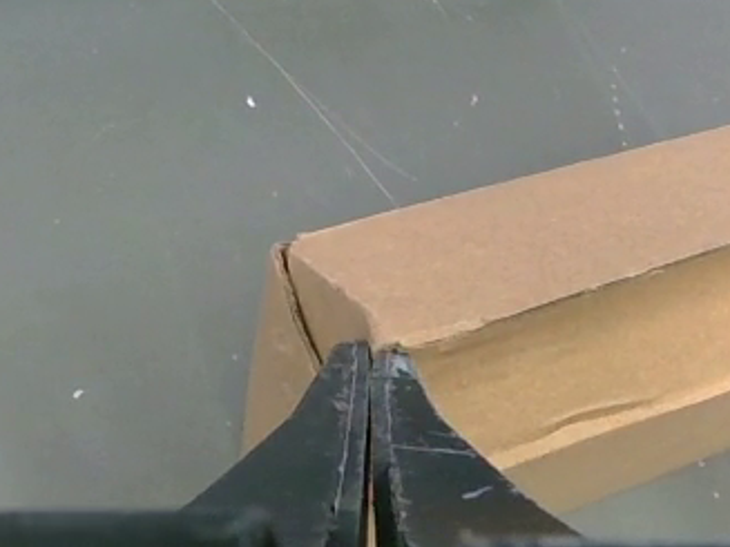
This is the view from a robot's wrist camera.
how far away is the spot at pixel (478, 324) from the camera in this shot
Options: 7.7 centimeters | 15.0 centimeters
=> 15.0 centimeters
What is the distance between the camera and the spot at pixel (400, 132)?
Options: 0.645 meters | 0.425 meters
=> 0.425 meters
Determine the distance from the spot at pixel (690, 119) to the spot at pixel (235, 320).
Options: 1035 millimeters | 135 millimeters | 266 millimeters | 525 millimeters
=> 266 millimeters
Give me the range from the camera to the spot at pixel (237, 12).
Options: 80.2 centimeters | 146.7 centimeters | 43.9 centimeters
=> 43.9 centimeters
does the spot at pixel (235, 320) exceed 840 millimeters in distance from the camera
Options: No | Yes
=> No
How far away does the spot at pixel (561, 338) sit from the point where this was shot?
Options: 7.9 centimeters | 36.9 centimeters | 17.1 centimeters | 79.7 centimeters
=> 17.1 centimeters
